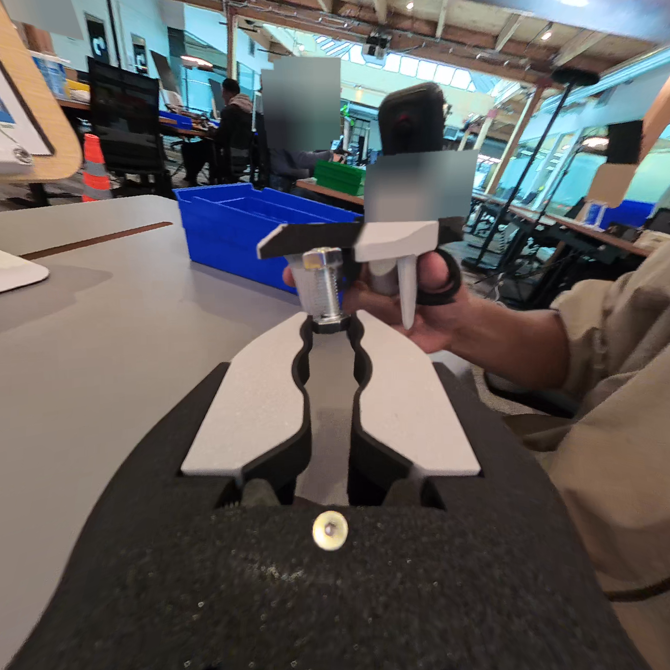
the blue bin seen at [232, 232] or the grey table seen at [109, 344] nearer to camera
the grey table

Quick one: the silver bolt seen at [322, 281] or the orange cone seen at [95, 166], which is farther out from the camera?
the orange cone

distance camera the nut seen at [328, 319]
124 millimeters

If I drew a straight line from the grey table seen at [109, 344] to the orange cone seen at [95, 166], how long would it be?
1717 millimeters

